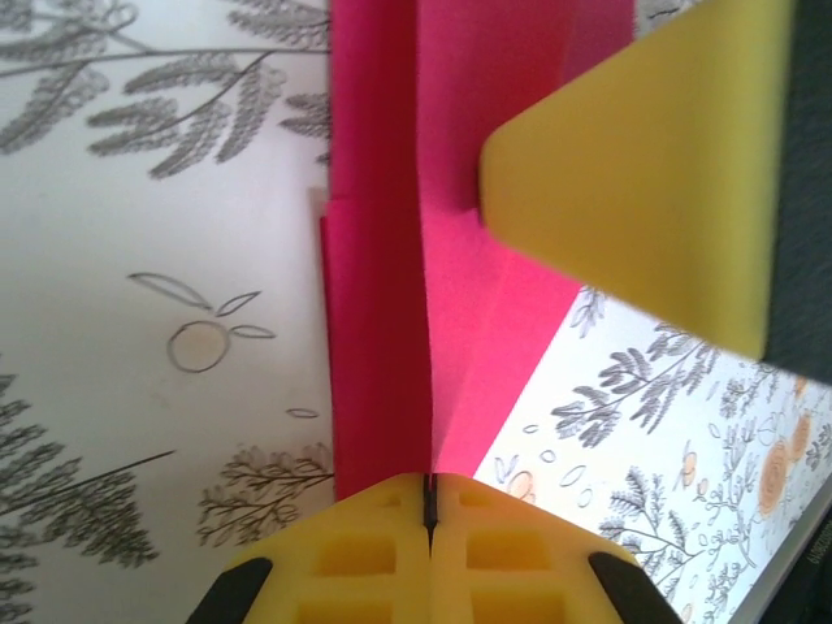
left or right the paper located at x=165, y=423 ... Left
